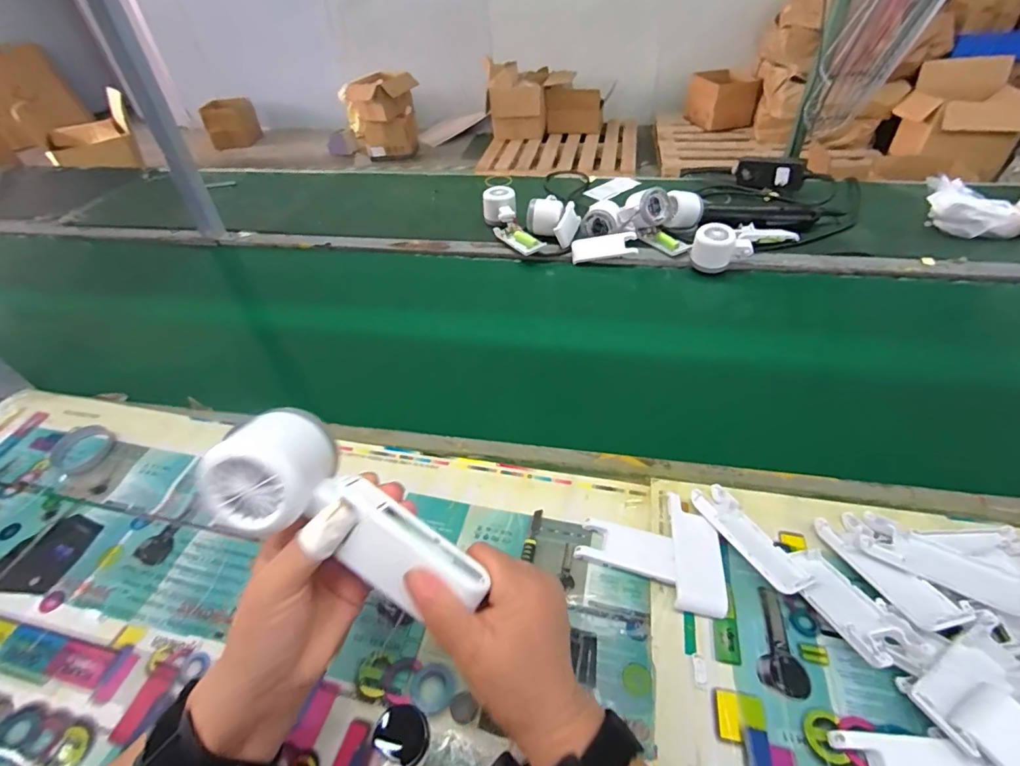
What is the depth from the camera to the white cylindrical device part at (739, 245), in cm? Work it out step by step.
Opposite edges: (693, 240), (799, 240)
Physical size across the view ≈ 16.6 cm
Apparent size = 799 − 693 = 106 px
Focal length ≈ 490 px
Distance from the camera = focal length × physical size / apparent size = 490 × 16.6 / 106 = 76.7 cm
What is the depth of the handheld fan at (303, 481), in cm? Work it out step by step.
Opposite edges: (207, 450), (491, 588)
Physical size across the view ≈ 17.8 cm
Apparent size = √((491 − 207)² + (588 − 450)²) = 316 px
Distance from the camera = focal length × physical size / apparent size = 490 × 17.8 / 316 = 27.6 cm
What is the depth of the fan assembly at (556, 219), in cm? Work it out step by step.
Opposite edges: (528, 204), (578, 229)
Physical size across the view ≈ 9.6 cm
Apparent size = √((578 − 528)² + (229 − 204)²) = 56 px
Distance from the camera = focal length × physical size / apparent size = 490 × 9.6 / 56 = 84.0 cm
